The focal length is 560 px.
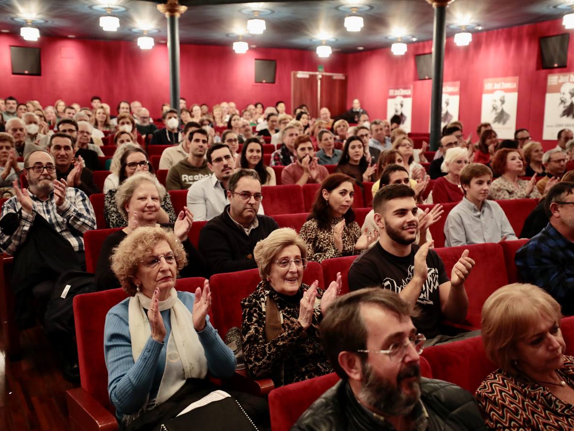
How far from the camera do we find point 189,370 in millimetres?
2042

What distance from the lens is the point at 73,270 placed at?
312 cm

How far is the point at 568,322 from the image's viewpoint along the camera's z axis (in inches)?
82.0

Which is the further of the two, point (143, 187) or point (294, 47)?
point (294, 47)

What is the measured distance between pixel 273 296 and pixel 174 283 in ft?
1.31

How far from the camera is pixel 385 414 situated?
1407 mm

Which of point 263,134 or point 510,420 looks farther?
point 263,134

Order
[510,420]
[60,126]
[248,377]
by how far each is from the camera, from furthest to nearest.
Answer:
[60,126] > [248,377] > [510,420]

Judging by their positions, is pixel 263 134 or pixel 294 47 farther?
pixel 294 47

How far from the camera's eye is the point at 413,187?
14.3ft

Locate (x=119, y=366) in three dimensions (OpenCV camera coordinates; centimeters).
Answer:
(-57, 51, 192)

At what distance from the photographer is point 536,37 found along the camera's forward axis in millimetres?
11307

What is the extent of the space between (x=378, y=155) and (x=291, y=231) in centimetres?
560

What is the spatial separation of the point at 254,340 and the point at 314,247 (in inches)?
51.9

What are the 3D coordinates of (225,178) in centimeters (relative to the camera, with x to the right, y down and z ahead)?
(-47, -28, 430)

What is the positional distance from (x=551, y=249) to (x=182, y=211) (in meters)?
1.93

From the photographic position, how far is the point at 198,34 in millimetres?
13552

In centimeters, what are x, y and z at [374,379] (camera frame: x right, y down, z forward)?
(22, 40, 139)

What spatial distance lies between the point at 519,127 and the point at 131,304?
11490mm

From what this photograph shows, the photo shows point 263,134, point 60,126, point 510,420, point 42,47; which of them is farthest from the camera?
point 42,47

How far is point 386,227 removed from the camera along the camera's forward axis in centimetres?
260

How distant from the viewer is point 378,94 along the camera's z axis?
16.3 meters

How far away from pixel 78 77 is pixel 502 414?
15.2 m
